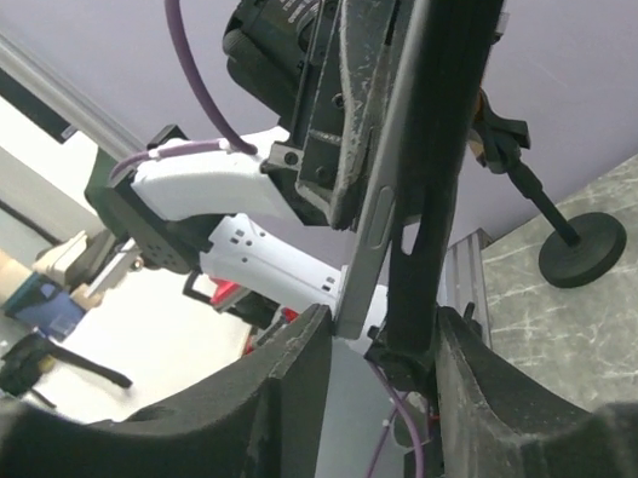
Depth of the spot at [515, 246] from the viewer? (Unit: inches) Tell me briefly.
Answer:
Relative to the camera, the spot at [515, 246] sits at a depth of 27.9 in.
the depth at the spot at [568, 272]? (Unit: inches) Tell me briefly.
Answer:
In camera coordinates, the spot at [568, 272] has a depth of 22.5 in.
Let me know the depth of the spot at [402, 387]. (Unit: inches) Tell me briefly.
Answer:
The z-distance from the camera to the spot at [402, 387] is 21.3 in.
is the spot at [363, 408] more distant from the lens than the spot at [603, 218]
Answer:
yes
